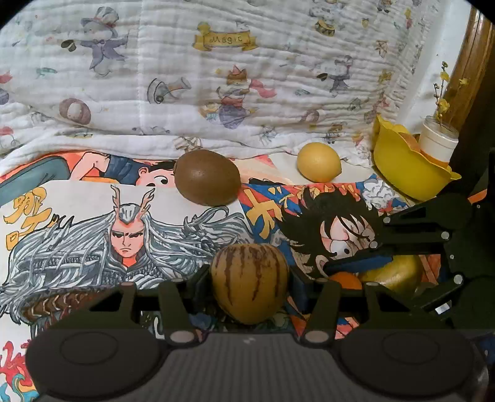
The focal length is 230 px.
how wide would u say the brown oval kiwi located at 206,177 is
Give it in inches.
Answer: 2.6
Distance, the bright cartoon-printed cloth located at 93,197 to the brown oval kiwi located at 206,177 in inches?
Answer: 4.3
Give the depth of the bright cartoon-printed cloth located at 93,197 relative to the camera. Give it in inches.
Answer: 6.8
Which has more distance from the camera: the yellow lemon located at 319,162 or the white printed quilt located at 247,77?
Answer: yellow lemon
